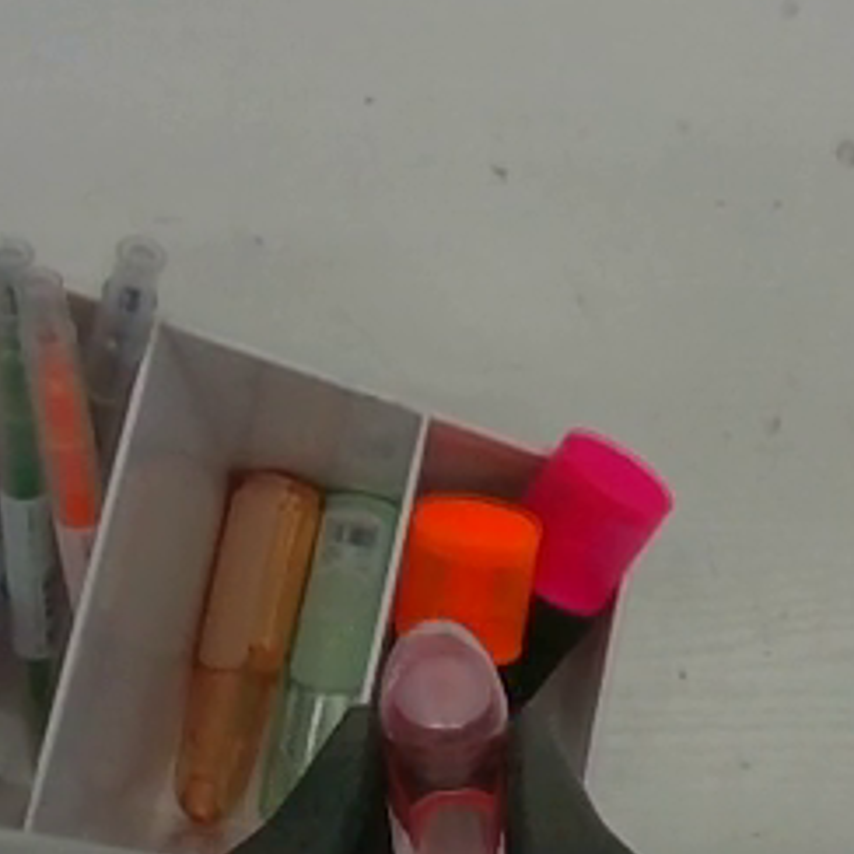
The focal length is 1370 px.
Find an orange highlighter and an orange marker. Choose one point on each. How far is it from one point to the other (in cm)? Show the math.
Orange highlighter: at (243, 645), depth ≈ 32.7 cm
Orange marker: at (467, 561), depth ≈ 26.9 cm
Offset in the image plane ≈ 5.9 cm
Depth offset = 32.7 - 26.9 = 5.8 cm
Total distance = √(offset in the image plane² + depth offset²) = √(5.9² + 5.8²) = 8.3 cm
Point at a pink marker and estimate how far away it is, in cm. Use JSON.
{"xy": [600, 505], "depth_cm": 27.0}
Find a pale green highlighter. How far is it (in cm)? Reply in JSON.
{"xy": [327, 656], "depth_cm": 33.0}
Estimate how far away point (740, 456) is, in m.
0.365
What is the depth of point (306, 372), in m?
0.257
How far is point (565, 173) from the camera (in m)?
0.376
